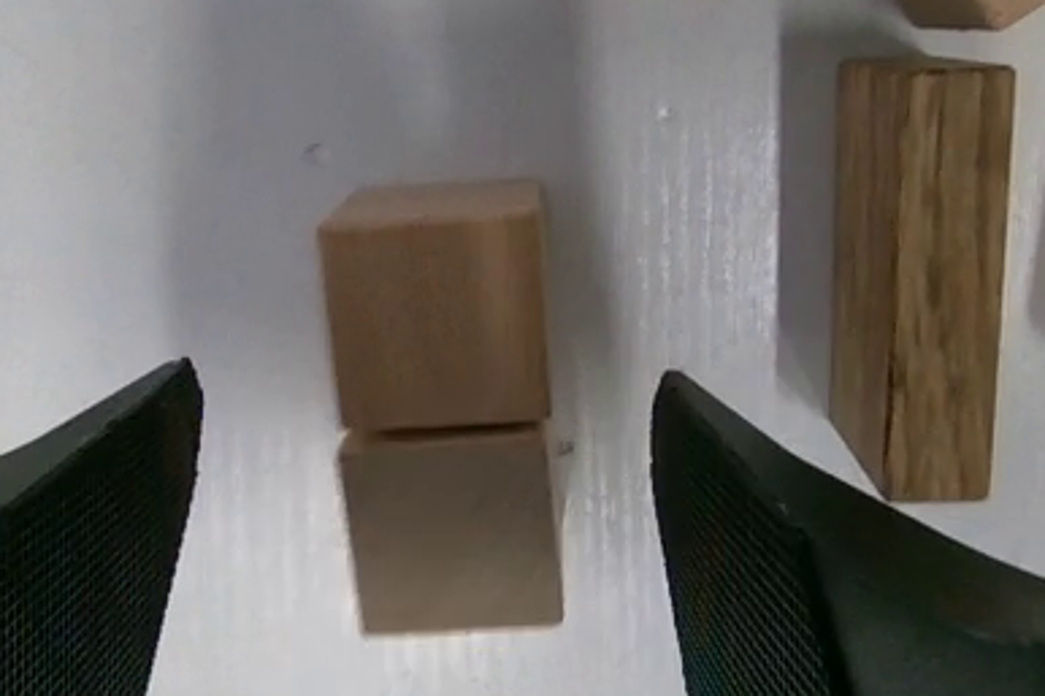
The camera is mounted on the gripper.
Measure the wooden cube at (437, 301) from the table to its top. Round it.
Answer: Approximately 3 cm.
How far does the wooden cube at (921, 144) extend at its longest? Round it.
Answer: Approximately 6 cm.
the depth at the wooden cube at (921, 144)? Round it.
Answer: Approximately 13 cm.
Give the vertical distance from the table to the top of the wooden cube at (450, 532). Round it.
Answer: Approximately 3 cm.
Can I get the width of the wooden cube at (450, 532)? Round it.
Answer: Approximately 3 cm.
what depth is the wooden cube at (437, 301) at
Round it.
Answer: Approximately 14 cm.
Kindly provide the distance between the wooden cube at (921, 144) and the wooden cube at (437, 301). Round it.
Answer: Approximately 7 cm.
